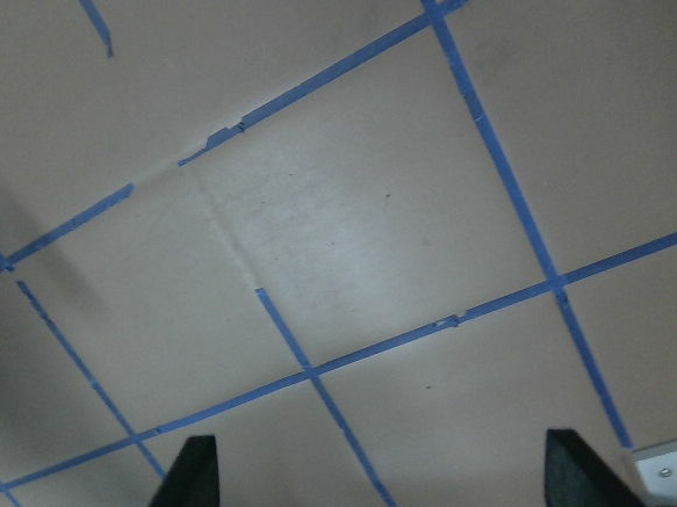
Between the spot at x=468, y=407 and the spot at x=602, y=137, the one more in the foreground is the spot at x=602, y=137.
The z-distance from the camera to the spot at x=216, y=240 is 0.506 m.
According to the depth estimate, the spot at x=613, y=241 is 0.438 m from the camera.
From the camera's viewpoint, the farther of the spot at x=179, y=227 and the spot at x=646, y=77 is the spot at x=179, y=227.
